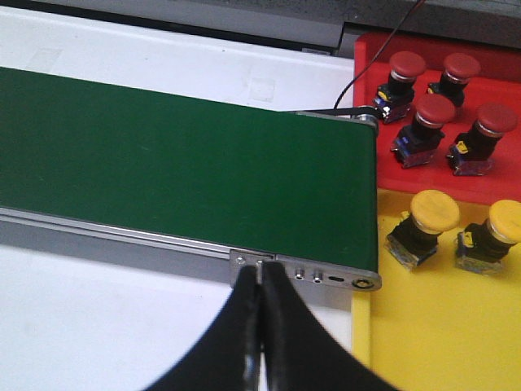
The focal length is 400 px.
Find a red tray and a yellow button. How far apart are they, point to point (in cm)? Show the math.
Red tray: pixel (498, 83), depth ≈ 52.5 cm
Yellow button: pixel (435, 211), depth ≈ 31.4 cm
Offset in the image plane ≈ 23.1 cm
Depth offset = 52.5 − 31.4 = 21.1 cm
Straight-line distance = √(offset in the image plane² + depth offset²) = √(23.1² + 21.1²) = 31.3 cm
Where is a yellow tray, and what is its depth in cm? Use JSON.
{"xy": [440, 327], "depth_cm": 33.5}
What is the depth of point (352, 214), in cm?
31.8
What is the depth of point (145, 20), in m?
0.573
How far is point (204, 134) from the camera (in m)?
0.360
